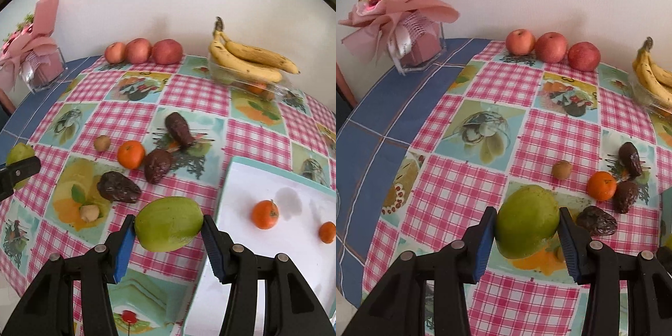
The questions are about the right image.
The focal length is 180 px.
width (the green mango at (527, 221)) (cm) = 3.6
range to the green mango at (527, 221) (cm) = 9.2
